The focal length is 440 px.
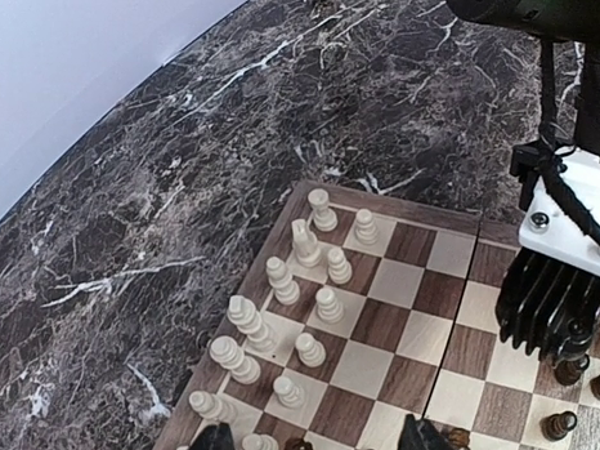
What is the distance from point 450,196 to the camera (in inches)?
13.40

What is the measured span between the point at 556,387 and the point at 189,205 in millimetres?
326

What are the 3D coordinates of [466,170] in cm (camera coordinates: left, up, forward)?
(-14.0, 4.5, 35.1)

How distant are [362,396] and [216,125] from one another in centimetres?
31.9

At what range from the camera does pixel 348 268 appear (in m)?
0.286

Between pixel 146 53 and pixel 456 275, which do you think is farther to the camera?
pixel 146 53

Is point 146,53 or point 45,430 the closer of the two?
point 45,430

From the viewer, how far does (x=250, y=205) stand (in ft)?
1.244

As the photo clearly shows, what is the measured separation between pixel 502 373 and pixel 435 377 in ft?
0.131

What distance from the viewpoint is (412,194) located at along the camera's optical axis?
0.349m

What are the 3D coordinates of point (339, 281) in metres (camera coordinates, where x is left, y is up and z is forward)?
(-0.026, -0.037, 0.287)

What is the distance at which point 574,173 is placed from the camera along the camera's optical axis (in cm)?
14.3

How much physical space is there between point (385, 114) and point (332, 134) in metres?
0.056

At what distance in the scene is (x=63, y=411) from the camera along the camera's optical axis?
0.297 metres

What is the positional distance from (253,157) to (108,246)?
0.160 metres

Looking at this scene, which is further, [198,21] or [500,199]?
[198,21]

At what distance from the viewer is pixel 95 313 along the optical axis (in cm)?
34.6

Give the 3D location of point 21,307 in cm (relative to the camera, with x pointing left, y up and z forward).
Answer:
(27.1, -8.2, 36.8)

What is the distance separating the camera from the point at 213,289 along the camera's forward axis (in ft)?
1.106

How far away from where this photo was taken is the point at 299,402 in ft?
0.799

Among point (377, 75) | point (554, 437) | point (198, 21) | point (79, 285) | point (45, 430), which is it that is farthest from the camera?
point (198, 21)

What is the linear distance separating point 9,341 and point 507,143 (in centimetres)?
49.4

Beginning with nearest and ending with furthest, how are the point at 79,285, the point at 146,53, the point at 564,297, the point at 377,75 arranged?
the point at 564,297
the point at 79,285
the point at 377,75
the point at 146,53
